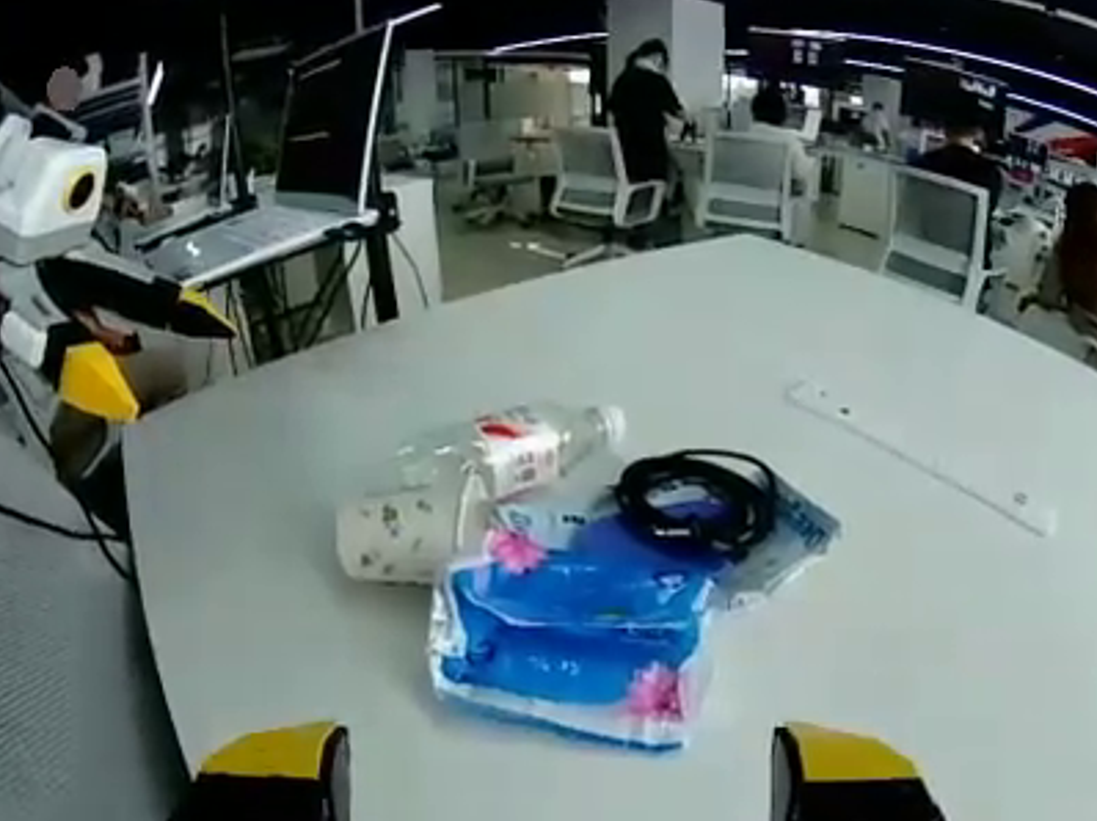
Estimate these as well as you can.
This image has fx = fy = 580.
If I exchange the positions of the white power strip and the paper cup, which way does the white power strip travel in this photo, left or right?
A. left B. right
A
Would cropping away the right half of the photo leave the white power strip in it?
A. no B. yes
A
